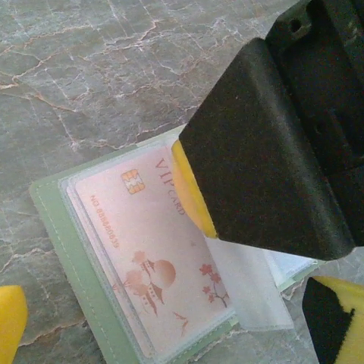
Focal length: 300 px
Measured left/right from the fingertips, the single card holder at (65, 250) sits 5 cm to the left.
The gripper's remaining advance to be level with the single card holder at (65, 250) is 4 cm.
